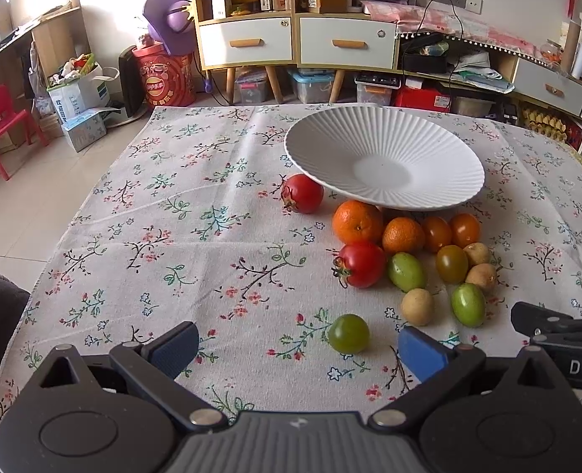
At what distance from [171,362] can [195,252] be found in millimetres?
172

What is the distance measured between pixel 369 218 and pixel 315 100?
3.762ft

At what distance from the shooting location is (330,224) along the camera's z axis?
290mm

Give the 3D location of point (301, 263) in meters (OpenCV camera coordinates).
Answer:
(0.008, 0.022, 0.259)

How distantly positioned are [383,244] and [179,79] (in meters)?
1.342

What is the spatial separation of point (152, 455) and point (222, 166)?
343 mm

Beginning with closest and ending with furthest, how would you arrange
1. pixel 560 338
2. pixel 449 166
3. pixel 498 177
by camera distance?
pixel 560 338
pixel 449 166
pixel 498 177

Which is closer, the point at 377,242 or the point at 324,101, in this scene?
the point at 377,242

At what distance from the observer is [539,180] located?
32.6cm

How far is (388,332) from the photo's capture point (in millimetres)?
212

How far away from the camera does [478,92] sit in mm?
1055

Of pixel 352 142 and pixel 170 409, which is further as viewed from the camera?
pixel 352 142

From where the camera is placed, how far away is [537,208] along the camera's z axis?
0.952 feet

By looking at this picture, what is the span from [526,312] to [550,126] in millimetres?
1564

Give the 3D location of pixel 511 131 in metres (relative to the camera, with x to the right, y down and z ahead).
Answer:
(0.383, -0.191, 0.423)

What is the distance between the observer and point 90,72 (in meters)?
1.140

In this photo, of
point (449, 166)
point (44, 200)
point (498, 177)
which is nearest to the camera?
point (449, 166)

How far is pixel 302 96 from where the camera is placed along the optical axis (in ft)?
4.076

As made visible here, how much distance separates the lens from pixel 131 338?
0.214 metres

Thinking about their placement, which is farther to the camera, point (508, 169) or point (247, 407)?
point (508, 169)

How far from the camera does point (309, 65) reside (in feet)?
3.595

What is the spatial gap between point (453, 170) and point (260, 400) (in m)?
0.288

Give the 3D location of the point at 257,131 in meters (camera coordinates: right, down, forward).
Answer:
(-0.045, -0.142, 0.404)
